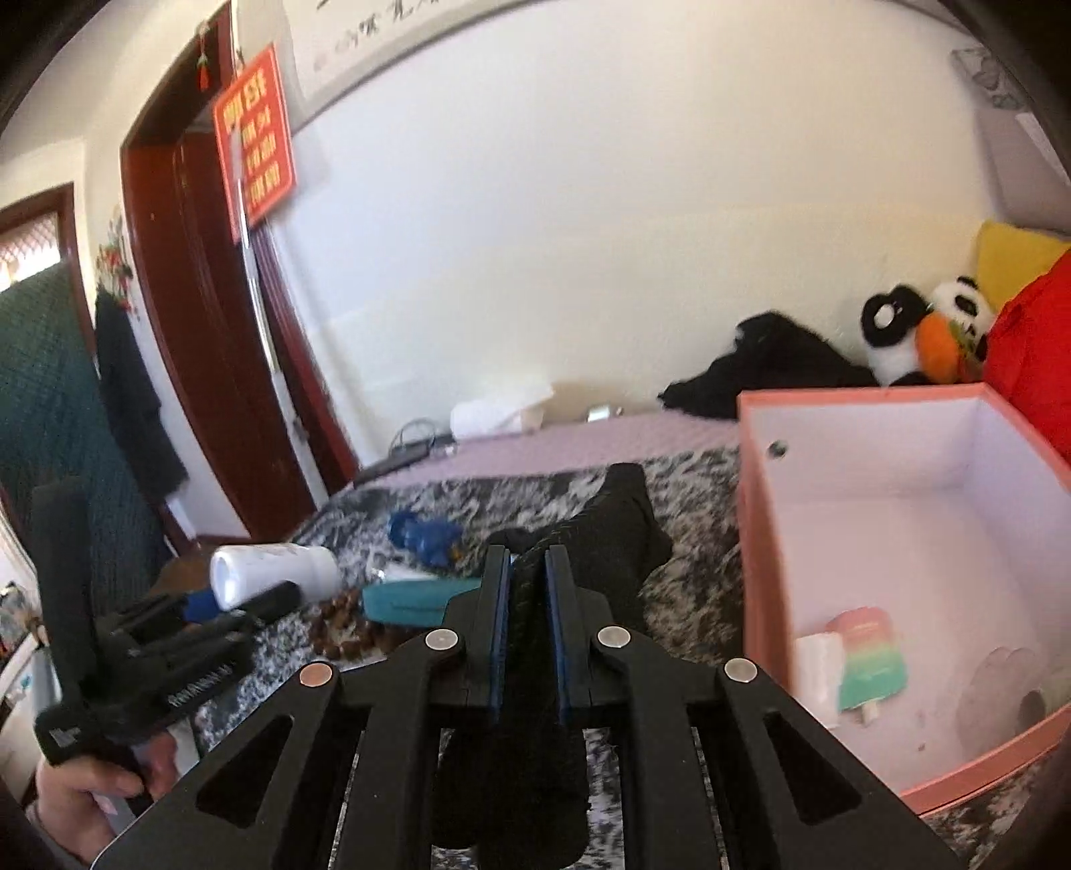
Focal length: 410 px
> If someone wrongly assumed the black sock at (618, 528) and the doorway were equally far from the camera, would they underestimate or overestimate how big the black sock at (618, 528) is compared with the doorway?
overestimate
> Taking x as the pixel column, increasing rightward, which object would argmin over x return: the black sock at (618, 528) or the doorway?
the doorway
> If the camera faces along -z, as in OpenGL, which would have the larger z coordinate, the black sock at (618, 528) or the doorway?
the black sock
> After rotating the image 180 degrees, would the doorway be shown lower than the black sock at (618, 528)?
yes
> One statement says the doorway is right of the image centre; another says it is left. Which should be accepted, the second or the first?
the second
